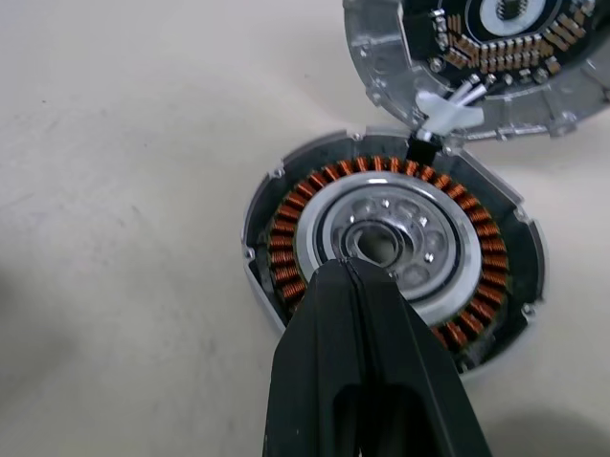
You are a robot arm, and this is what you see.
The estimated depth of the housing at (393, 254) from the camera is 11.9 centimetres.
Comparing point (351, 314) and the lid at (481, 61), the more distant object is the lid at (481, 61).
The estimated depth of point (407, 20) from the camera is 12.5 centimetres.
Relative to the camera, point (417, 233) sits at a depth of 12.3 centimetres.
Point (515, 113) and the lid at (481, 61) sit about 2.2 centimetres from each other.
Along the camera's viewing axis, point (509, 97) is 13.2 centimetres out.
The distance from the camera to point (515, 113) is 13.4 centimetres.
